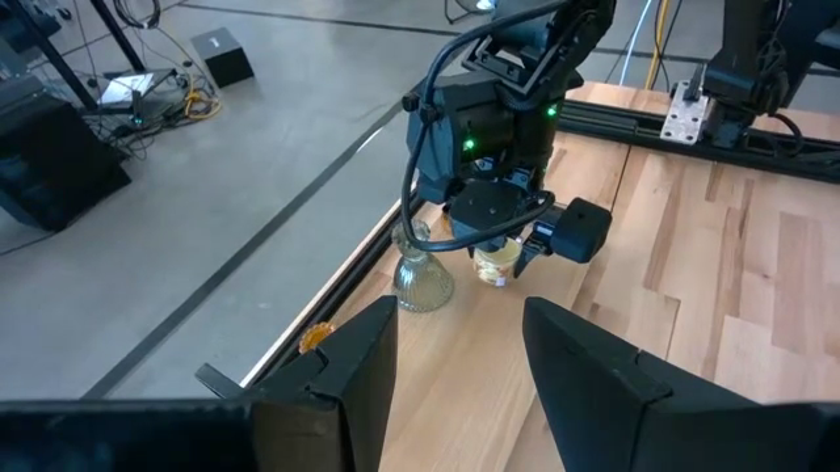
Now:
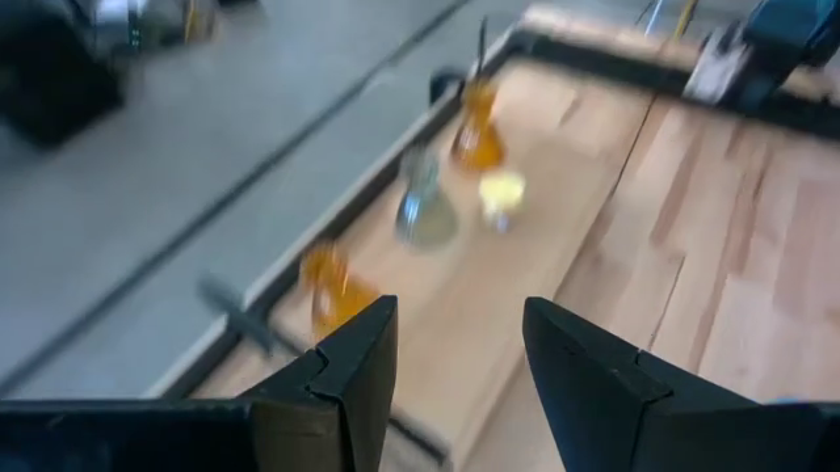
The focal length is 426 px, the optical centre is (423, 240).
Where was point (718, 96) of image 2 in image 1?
[692, 143]
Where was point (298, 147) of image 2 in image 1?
[296, 213]
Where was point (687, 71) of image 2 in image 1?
[659, 121]
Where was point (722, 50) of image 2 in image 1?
[689, 99]
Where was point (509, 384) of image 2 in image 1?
[519, 446]
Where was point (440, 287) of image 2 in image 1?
[441, 350]
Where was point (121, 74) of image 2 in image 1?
[124, 154]
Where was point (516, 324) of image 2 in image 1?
[519, 383]
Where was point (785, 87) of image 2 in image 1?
[752, 128]
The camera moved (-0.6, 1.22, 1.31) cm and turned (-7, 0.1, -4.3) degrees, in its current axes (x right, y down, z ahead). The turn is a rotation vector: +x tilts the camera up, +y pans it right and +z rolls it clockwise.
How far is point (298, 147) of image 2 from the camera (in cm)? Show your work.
Match in image 1: (296, 213)
Lens distortion: small
With the camera's turn undone = (296, 213) rotated by (7, -0.1, 4.3) degrees = (297, 150)
Parallax in y = 150 − 147 = 3 px, too small to triangulate
Estimated depth ≈ 194.3 cm
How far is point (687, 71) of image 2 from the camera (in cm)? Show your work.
Match in image 1: (659, 121)
Lens distortion: small
With the camera's turn undone = (659, 121) rotated by (7, -0.1, 4.3) degrees = (678, 82)
Parallax in y = 82 − 71 = 11 px
Pixels from centre = 82 − 240 = -158 px
Depth = (focal length × move down − pixels from centre × move ahead) / parallax = (426 × 1.22 − (-158) × 1.31) / 11 = (519.72 − (-206.98)) / 11 = 726.7 / 11 = 66.1 cm
